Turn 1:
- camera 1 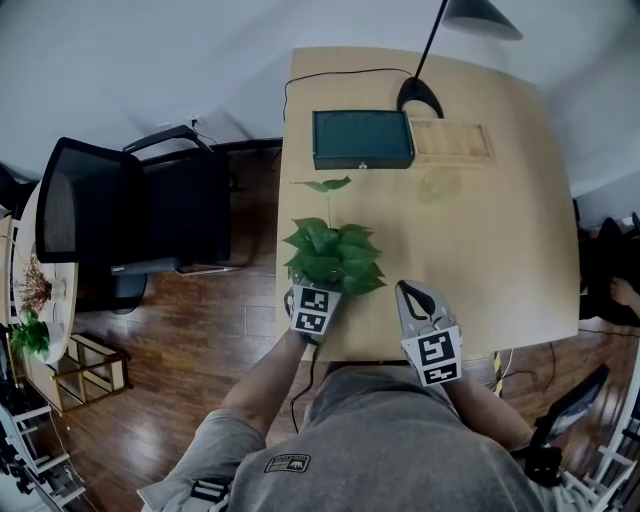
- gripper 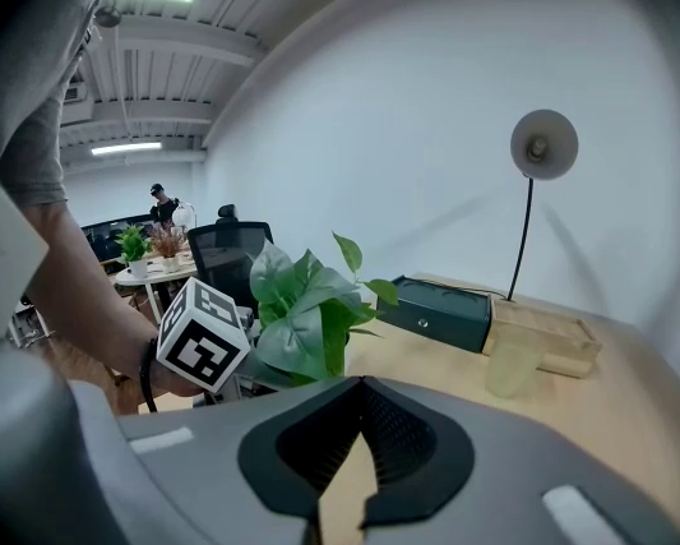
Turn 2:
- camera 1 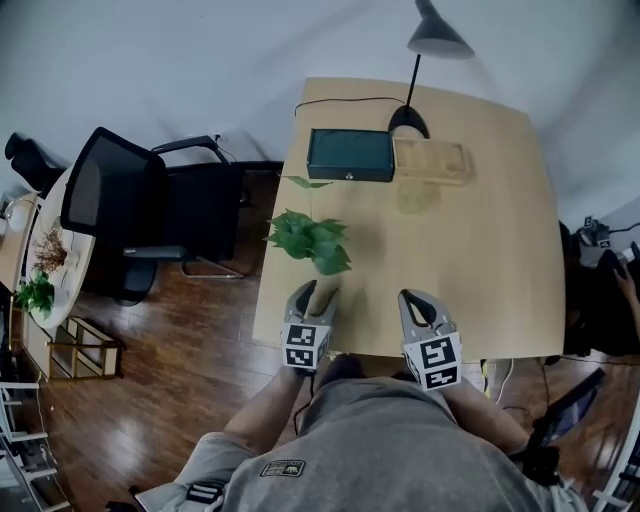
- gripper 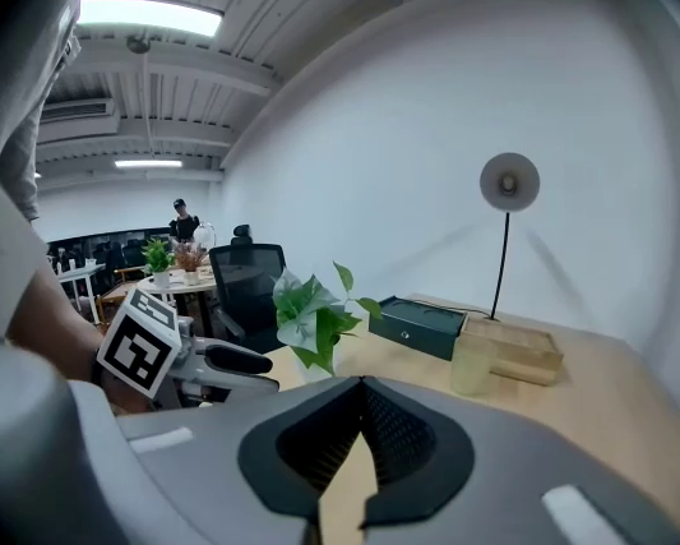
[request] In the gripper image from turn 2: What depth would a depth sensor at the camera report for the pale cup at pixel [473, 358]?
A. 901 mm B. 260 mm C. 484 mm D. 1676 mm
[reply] B
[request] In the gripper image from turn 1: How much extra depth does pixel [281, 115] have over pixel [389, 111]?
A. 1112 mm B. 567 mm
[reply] B
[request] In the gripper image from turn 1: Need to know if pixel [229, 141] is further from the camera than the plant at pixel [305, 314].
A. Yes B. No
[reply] A
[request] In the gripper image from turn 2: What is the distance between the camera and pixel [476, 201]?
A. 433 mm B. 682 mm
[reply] B
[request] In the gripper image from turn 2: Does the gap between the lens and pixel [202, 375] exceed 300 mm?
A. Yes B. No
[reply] B
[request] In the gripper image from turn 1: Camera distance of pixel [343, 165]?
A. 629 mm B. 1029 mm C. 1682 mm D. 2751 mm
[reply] B
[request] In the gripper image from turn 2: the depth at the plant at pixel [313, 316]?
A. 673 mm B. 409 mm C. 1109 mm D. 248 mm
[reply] D
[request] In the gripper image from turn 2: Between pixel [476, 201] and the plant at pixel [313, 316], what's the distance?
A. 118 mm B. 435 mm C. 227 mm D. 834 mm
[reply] D
